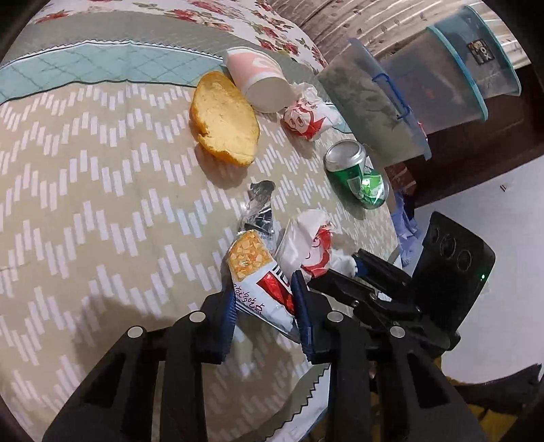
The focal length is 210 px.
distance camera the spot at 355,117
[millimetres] Close to 564 mm.
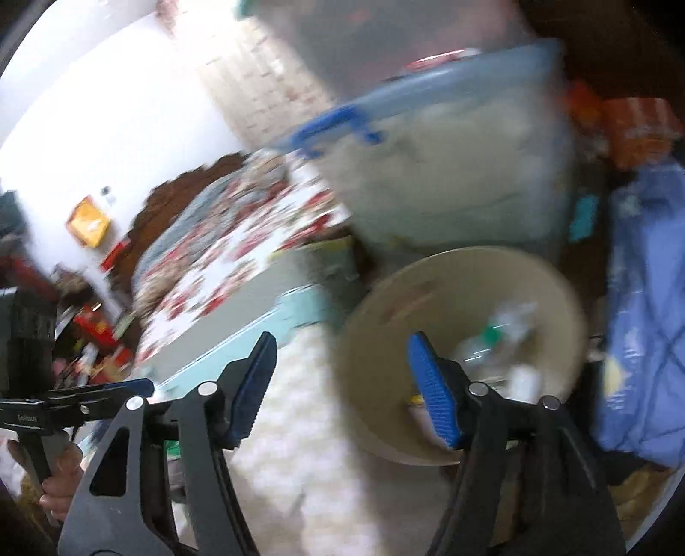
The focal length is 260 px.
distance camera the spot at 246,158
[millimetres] Close to 2202 mm.
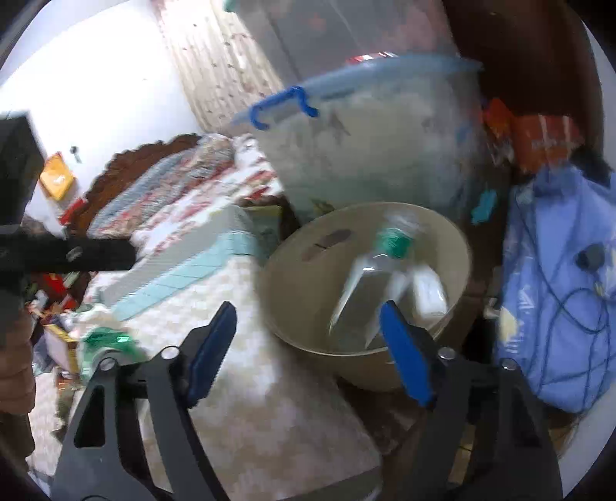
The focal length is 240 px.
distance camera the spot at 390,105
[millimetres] Close to 235 mm.
